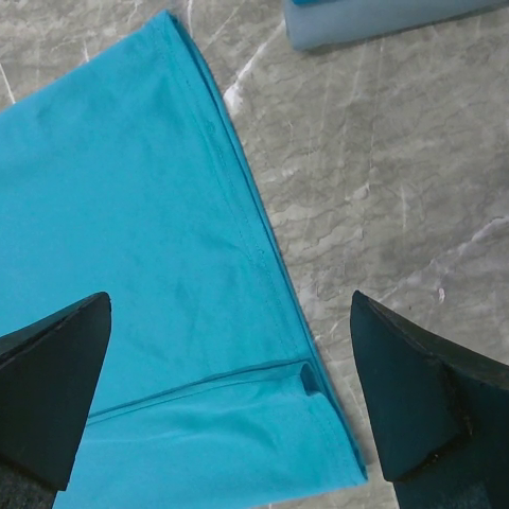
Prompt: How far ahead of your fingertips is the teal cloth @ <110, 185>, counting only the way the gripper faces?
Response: 0.141 m

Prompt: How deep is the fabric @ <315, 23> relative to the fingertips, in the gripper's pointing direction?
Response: 0.170 m

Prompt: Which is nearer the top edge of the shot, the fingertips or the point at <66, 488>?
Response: the fingertips

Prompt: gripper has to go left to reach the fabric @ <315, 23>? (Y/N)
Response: N

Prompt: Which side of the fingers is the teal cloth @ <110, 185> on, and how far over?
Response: 0.088 m left

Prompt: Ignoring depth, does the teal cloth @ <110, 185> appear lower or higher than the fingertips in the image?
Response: higher

